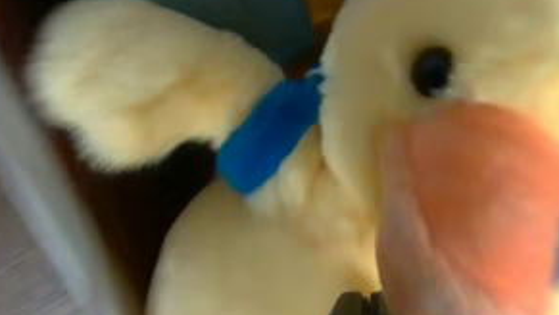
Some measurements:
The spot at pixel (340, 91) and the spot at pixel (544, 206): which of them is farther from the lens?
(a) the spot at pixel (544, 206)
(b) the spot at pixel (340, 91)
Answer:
(b) the spot at pixel (340, 91)
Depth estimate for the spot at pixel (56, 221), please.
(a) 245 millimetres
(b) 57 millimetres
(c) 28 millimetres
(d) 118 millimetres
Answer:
(d) 118 millimetres
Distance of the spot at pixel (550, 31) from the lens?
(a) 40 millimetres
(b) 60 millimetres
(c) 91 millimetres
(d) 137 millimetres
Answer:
(c) 91 millimetres
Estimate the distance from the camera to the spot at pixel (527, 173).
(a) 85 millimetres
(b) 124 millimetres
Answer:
(a) 85 millimetres
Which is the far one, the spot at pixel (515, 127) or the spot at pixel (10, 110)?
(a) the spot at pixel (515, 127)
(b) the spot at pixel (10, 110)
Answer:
(b) the spot at pixel (10, 110)
